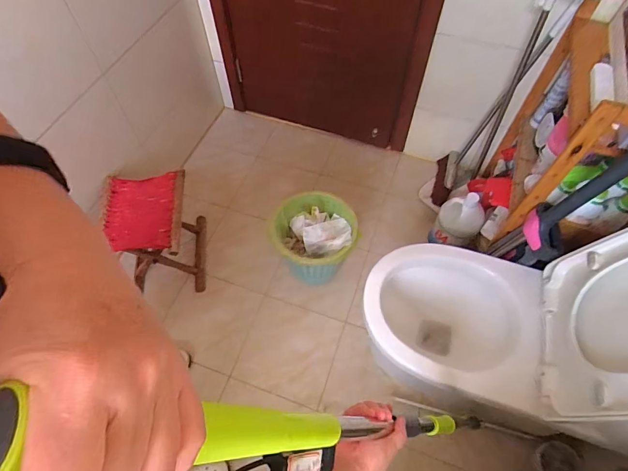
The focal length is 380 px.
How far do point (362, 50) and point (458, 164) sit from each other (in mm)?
606

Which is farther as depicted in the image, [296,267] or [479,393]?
[296,267]

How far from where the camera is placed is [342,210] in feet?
4.377

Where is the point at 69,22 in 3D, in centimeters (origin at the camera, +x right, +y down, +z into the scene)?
(-62.4, -54.6, 97.2)

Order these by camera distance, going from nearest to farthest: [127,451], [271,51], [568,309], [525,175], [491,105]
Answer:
[127,451] < [568,309] < [525,175] < [491,105] < [271,51]

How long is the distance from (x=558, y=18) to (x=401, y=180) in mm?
753

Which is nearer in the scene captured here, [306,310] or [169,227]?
[169,227]

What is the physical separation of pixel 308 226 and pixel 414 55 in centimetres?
80.4

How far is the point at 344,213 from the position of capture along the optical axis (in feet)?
4.372

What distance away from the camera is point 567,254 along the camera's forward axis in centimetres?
89.5

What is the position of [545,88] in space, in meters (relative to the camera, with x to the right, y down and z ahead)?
(0.781, -0.497, 1.283)

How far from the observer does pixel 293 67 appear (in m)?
1.643

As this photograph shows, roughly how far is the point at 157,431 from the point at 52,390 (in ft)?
0.164

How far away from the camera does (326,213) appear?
1.317 m

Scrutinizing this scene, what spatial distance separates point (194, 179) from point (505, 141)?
1.316 metres

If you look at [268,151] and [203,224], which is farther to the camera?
[268,151]

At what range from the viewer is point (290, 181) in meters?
1.687

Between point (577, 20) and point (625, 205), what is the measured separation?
54.0cm

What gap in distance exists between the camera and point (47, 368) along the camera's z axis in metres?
0.144

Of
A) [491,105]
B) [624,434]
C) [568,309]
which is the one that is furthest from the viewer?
[491,105]

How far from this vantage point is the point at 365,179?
5.532ft

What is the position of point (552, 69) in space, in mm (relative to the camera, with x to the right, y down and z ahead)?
(767, -532, 1221)

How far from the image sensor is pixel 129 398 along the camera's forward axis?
152mm
